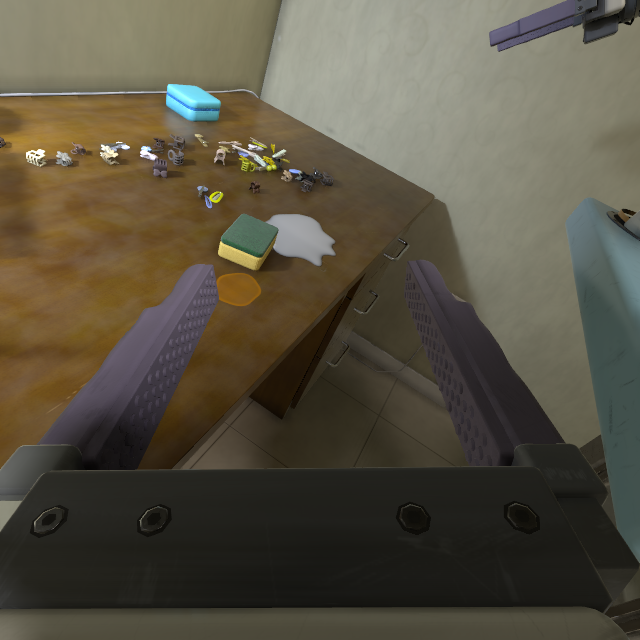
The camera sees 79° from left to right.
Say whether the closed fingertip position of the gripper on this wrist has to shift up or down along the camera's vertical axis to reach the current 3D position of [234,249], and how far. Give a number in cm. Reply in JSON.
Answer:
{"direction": "up", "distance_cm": 8.4}

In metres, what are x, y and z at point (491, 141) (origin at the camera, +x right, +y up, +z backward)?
(0.492, 0.512, -1.113)

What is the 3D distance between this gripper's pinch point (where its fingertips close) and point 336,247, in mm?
561

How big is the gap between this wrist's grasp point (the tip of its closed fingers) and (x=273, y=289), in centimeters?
39.8

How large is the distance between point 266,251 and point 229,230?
6.1cm

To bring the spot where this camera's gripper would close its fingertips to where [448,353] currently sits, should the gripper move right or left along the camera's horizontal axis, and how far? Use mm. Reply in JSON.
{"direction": "right", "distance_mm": 40}

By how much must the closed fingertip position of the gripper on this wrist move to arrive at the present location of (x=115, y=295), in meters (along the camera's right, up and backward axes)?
(-0.233, 0.011, -0.282)

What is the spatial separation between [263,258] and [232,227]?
66 mm

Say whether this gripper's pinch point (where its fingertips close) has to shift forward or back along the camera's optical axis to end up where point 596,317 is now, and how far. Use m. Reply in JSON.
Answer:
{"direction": "forward", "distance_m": 0.144}

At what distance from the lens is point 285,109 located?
1334mm

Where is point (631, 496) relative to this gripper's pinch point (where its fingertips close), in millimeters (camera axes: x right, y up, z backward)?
(148, -99, -12)

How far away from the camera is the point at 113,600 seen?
0.154 feet

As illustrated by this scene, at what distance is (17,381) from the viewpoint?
34.0cm

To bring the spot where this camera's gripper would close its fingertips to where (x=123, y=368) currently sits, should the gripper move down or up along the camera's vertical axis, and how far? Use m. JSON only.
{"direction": "down", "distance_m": 0.030}

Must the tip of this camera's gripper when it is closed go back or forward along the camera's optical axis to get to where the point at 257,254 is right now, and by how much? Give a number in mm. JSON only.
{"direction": "forward", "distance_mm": 388}

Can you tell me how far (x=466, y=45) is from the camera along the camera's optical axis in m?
1.037

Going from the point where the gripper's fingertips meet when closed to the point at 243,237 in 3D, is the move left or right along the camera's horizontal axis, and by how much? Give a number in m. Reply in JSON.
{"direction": "left", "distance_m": 0.109}

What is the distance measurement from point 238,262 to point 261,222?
0.092 metres

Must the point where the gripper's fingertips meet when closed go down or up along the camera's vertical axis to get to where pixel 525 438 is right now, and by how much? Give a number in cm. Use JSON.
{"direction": "down", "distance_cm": 4.1}

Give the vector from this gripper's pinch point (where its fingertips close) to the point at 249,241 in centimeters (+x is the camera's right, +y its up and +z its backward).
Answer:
(-9.9, 9.8, -40.2)
